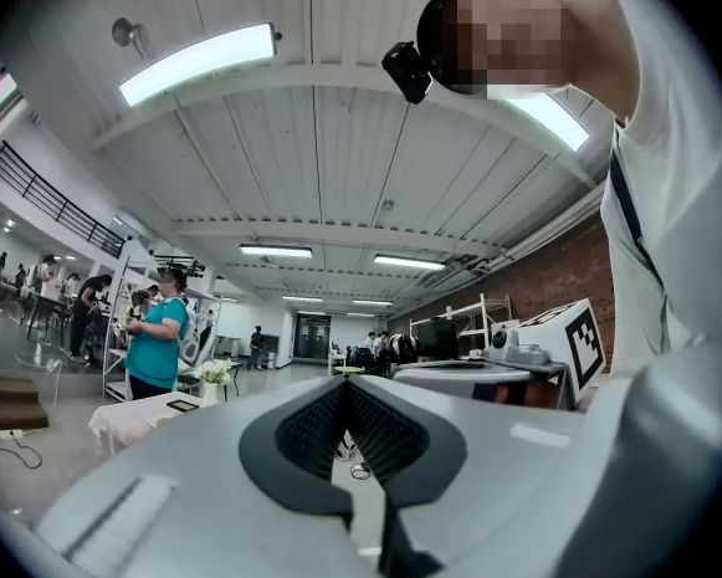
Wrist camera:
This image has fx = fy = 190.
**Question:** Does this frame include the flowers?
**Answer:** Yes

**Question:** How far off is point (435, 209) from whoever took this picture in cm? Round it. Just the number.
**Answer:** 237

